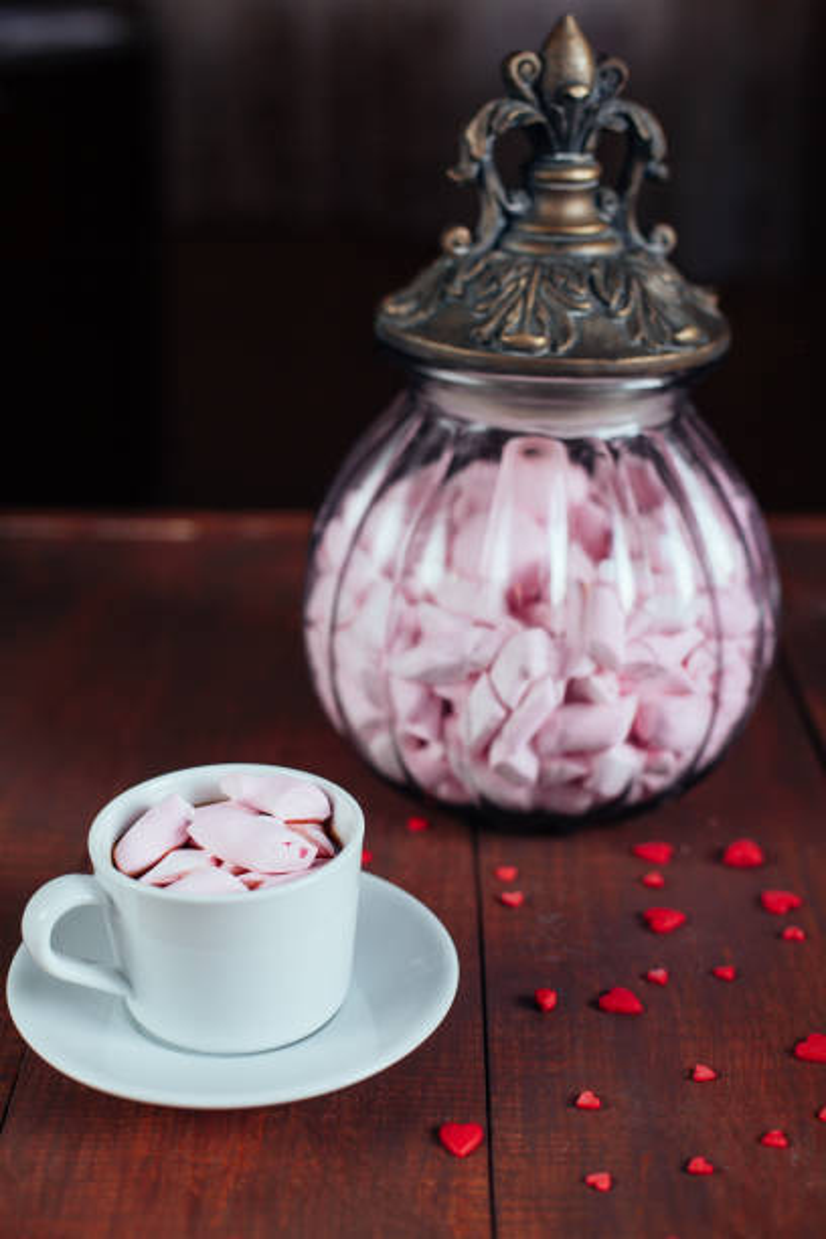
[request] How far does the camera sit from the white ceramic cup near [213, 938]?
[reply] Roughly 25.6 inches
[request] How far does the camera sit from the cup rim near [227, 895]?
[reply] Roughly 25.5 inches
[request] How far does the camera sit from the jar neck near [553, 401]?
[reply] Roughly 29.9 inches
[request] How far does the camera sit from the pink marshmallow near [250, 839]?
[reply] Roughly 26.4 inches
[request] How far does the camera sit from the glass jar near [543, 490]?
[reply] Roughly 30.4 inches
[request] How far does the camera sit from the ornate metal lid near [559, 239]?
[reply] Roughly 30.4 inches
